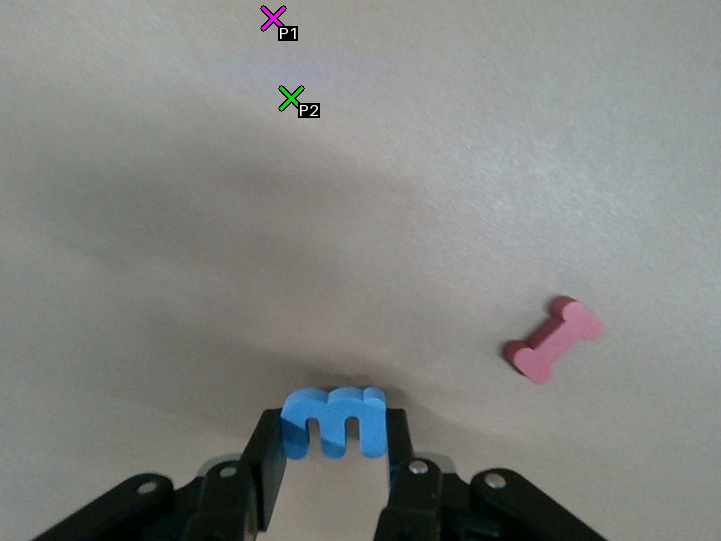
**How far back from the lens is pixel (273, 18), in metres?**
0.137 metres

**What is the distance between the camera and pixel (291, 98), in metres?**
0.142 metres

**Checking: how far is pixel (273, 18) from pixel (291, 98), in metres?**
0.025 metres

